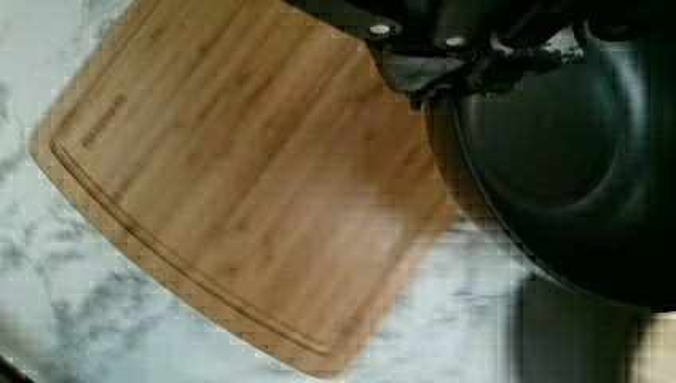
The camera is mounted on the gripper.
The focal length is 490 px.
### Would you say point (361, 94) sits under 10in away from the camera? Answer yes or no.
No

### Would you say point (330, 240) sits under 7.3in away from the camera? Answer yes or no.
No

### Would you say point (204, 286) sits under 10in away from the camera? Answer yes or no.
No

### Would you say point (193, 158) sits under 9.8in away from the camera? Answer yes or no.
No

